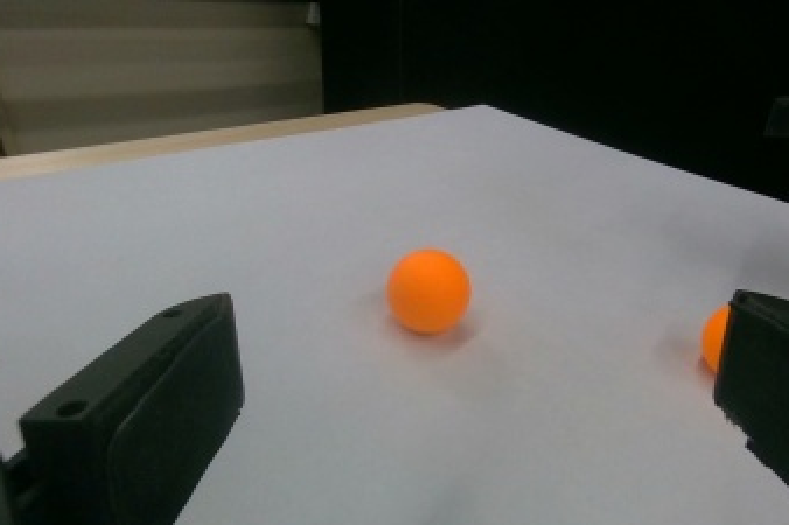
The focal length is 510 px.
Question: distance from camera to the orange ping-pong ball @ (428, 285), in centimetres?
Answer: ~22.8 centimetres

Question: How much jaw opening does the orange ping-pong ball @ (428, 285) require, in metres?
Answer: ~0.038 metres

